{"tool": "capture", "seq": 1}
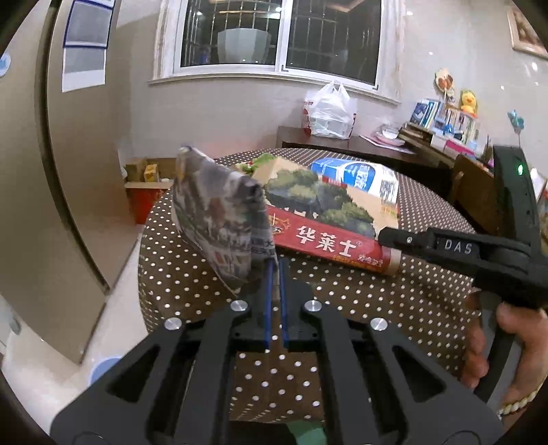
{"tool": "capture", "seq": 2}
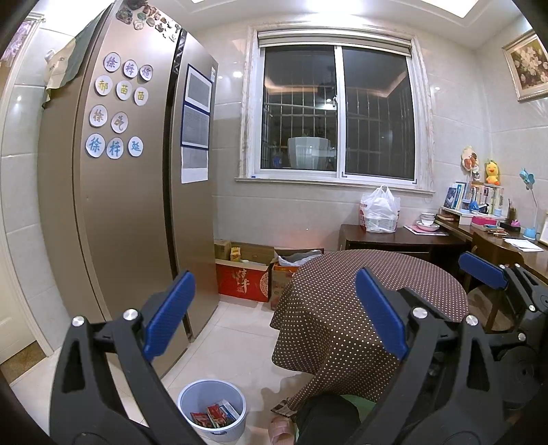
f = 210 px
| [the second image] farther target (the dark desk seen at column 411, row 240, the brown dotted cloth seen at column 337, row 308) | The dark desk |
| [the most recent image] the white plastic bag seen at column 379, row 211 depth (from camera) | 49 inches |
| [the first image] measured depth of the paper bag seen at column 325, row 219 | 7 inches |
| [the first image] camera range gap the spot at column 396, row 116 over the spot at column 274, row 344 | 39 inches |
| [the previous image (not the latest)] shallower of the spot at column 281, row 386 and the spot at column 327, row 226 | The spot at column 281, row 386 |
